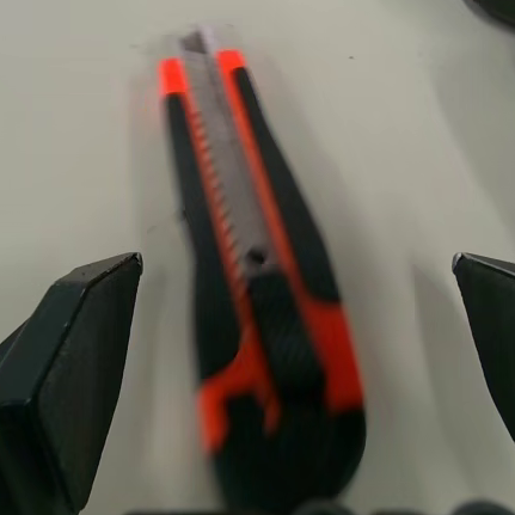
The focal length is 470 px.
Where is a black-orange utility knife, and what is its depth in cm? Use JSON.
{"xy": [281, 391], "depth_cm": 10.0}
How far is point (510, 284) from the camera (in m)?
0.08
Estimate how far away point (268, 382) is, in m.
0.10
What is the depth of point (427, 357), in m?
0.12
